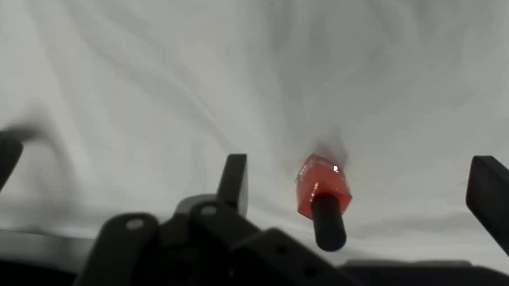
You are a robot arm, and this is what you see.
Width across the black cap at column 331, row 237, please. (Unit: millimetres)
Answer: 16 millimetres
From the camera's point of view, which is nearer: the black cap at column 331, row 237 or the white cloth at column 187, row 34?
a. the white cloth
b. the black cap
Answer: b
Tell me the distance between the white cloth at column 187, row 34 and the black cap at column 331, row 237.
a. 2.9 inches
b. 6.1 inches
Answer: b
